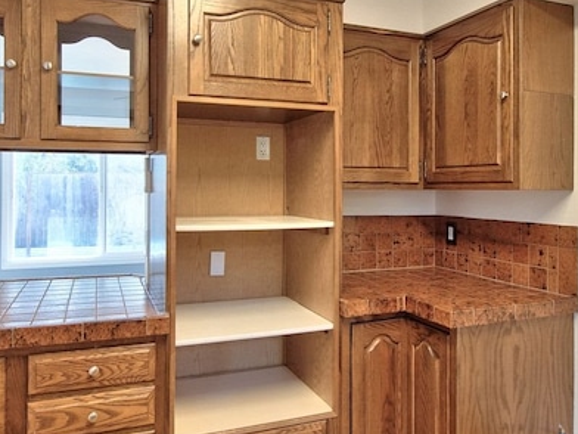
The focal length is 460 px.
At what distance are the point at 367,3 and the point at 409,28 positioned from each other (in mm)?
264

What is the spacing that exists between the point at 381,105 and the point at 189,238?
114 cm

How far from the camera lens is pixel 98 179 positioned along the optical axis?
422 cm

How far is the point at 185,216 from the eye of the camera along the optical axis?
2.09 m

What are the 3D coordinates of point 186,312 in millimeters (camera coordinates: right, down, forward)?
(-449, 408, 2033)

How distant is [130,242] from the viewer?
4.40 meters

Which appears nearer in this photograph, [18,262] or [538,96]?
[538,96]

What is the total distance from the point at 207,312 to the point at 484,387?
1.14 meters

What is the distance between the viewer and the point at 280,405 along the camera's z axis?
6.40 feet

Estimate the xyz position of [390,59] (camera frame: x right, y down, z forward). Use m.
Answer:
(0.51, -0.80, 2.33)

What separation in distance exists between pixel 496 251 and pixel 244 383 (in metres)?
1.38

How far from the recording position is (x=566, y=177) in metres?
2.03

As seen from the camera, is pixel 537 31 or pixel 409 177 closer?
pixel 537 31

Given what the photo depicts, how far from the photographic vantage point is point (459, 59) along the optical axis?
2189mm

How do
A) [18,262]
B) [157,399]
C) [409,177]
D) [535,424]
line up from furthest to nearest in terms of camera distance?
[18,262], [409,177], [535,424], [157,399]

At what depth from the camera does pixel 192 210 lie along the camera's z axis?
2112 millimetres

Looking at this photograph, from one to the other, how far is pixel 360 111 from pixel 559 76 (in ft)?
2.77

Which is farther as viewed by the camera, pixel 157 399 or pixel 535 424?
pixel 535 424

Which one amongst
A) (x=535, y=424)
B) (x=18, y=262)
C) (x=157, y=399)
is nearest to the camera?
(x=157, y=399)

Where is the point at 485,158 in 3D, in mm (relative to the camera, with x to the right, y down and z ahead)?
(855, -260, 2059)

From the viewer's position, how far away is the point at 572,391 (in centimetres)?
209

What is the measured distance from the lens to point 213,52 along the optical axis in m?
1.66

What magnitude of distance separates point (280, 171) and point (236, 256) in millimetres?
462
